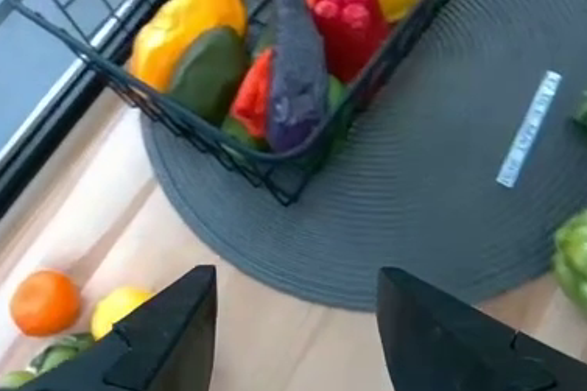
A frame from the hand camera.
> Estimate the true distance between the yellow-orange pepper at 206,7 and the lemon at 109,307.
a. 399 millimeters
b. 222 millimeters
b.
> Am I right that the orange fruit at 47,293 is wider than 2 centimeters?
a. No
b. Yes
b.
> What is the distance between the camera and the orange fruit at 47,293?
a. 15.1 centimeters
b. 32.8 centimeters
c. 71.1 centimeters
b.
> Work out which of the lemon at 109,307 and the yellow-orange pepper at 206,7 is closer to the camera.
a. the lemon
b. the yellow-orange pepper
a.
